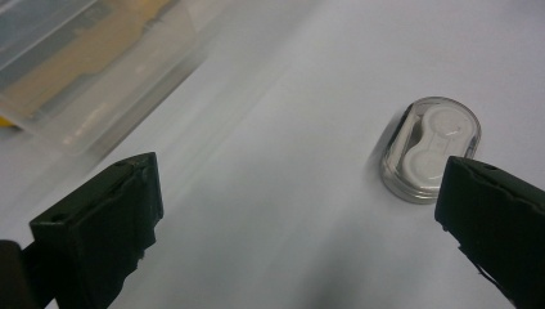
How far away does pixel (429, 71) sit from the point where this was shot in centimetres? Round it. -> 19 cm
Could you estimate how far pixel (334, 67) is from the camera in centimetres? Round it. -> 20 cm
If I drew a straight line from pixel (429, 71) to pixel (274, 258), how long would it be in centimetres? Round it. -> 16 cm
Guess how far pixel (392, 58) is from the lens. In centimetres, please. Round it. -> 20 cm
Estimate the distance between the camera and pixel (433, 162). In centimetres, please. Round it. -> 14 cm
Using depth, how far is pixel (235, 214) from pixel (433, 162) in centimetres? Round it. -> 11 cm
In this picture, how far from the camera is pixel (492, 72) in centimetres? Round it. -> 19 cm
distance from camera to pixel (235, 214) in centimetres? Round it. -> 16 cm
